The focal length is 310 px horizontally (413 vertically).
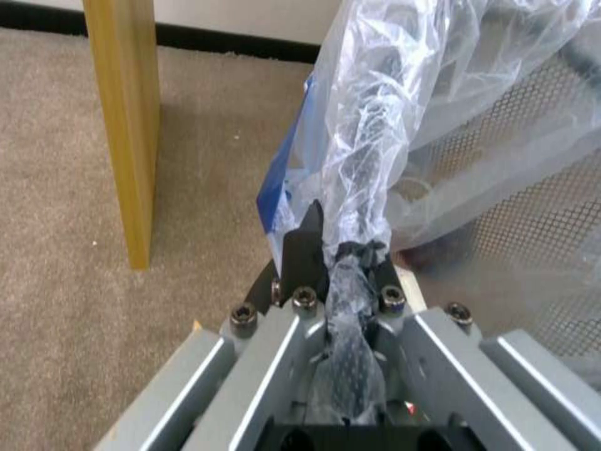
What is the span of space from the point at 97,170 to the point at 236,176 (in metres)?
0.255

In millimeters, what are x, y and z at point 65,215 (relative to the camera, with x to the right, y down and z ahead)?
(-387, -14, 491)

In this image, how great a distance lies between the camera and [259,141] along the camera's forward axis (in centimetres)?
71.2

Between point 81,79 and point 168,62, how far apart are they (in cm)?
21.4

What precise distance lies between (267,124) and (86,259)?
1.484 feet

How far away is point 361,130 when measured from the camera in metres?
0.131

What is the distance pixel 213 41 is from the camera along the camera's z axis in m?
0.912

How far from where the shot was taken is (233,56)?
948 mm

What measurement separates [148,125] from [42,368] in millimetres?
291

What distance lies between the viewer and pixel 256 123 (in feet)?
2.475

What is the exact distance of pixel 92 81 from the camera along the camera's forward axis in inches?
27.95

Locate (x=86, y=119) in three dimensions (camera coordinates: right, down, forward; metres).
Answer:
(-0.454, -0.170, 0.634)

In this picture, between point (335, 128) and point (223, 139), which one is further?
point (223, 139)

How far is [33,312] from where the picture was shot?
0.395 m

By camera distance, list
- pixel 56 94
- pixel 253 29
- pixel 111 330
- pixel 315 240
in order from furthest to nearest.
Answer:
1. pixel 253 29
2. pixel 56 94
3. pixel 111 330
4. pixel 315 240

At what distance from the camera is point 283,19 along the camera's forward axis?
94.2cm

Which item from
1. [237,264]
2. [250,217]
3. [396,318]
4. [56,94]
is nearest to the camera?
[396,318]

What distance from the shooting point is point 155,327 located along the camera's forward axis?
0.415m

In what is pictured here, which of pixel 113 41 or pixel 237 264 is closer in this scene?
pixel 113 41

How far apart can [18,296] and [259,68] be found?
72.9 centimetres

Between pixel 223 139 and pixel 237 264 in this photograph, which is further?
pixel 223 139

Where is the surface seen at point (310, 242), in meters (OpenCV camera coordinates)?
(0.004, 0.005, 0.128)

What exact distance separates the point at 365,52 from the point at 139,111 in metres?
0.385
